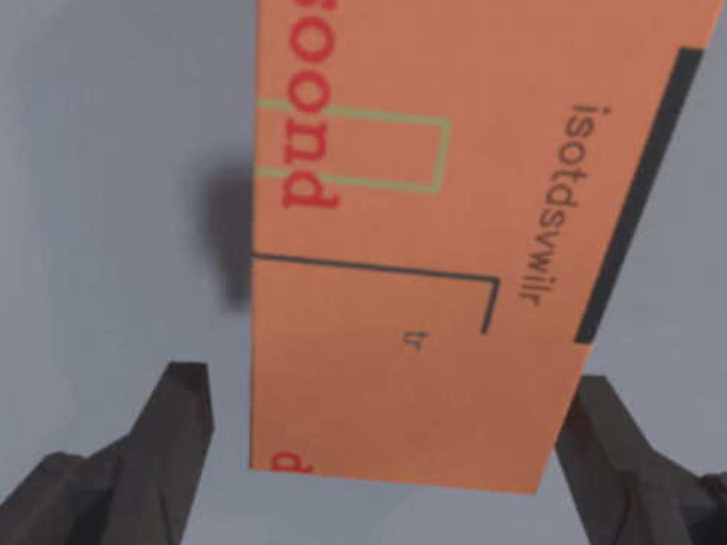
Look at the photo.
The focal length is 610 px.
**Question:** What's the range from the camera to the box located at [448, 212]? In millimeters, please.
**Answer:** 97 millimeters.

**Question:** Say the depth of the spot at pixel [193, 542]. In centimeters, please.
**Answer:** 21.9 centimeters.

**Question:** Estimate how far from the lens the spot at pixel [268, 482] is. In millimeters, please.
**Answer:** 201 millimeters.

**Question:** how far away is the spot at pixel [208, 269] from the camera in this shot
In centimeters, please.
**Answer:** 15.9 centimeters.

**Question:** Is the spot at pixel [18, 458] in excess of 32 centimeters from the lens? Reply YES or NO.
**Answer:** NO.

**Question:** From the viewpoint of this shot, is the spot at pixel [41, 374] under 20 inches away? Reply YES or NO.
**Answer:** YES.

